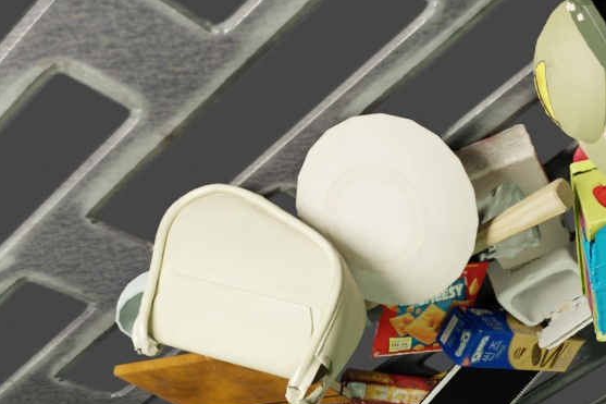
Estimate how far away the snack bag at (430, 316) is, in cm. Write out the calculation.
Edges: (371, 355), (489, 263)
Physical size ≈ 17.8 cm
Size in pixels = √((489 - 371)² + (355 - 263)²) = 150 px
Focal length ≈ 1000 px
Distance = focal length · physical size / size in pixels = 1000 · 17.8 / 150 = 118.7 cm
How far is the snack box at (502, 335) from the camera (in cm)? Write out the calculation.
Edges: (438, 333), (581, 347)
Physical size ≈ 17.7 cm
Size in pixels = √((581 - 438)² + (347 - 333)²) = 144 px
Distance = focal length · physical size / size in pixels = 1000 · 17.7 / 144 = 122.9 cm
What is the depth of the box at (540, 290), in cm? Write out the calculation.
Edges: (529, 261), (553, 348)
Physical size ≈ 10.5 cm
Size in pixels = √((553 - 529)² + (348 - 261)²) = 90 px
Distance = focal length · physical size / size in pixels = 1000 · 10.5 / 90 = 116.7 cm
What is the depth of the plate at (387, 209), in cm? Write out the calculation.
Edges: (387, 114), (387, 304)
Physical size ≈ 18.2 cm
Size in pixels = 304 - 114 = 190 px
Distance = focal length · physical size / size in pixels = 1000 · 18.2 / 190 = 95.8 cm
